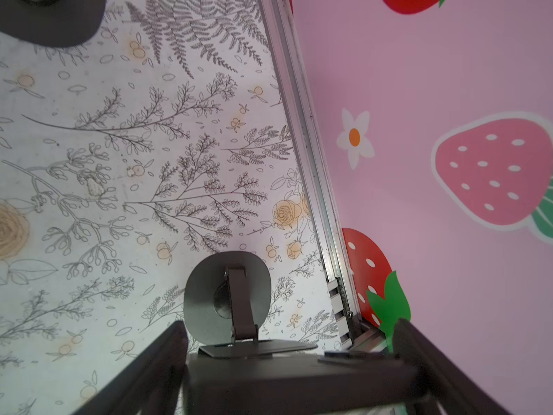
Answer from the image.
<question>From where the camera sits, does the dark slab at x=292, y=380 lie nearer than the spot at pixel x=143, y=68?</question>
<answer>yes</answer>
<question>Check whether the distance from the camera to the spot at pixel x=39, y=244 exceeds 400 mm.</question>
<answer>no</answer>
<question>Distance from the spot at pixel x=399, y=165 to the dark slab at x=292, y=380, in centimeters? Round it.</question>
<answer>20 cm</answer>
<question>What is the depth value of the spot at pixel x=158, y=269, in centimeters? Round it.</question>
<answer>21 cm</answer>
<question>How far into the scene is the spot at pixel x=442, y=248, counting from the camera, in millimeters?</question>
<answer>190 mm</answer>
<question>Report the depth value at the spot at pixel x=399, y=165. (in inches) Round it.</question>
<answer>8 in</answer>
